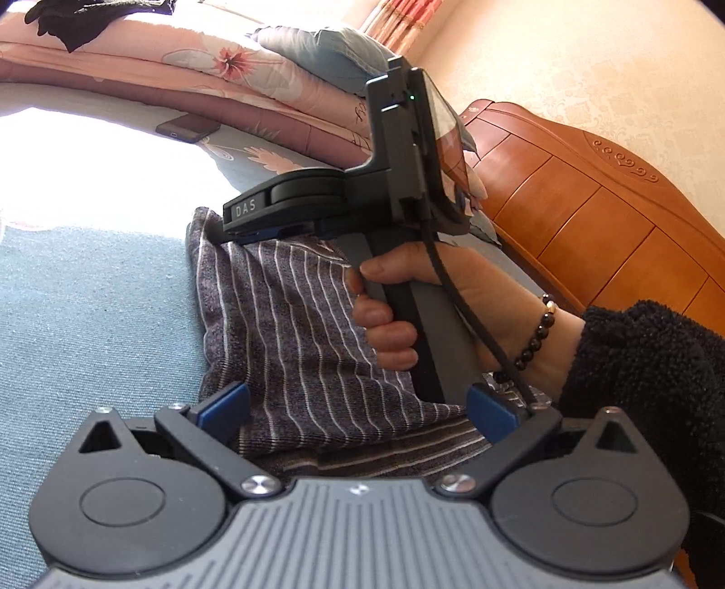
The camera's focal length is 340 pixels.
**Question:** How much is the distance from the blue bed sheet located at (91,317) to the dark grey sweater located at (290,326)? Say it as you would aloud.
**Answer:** Thirteen centimetres

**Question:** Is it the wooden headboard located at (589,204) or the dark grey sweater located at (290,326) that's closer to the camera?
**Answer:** The dark grey sweater

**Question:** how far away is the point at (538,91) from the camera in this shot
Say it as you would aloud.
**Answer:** One hundred twenty-six centimetres

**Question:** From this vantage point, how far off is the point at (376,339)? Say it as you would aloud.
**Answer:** Eighteen centimetres

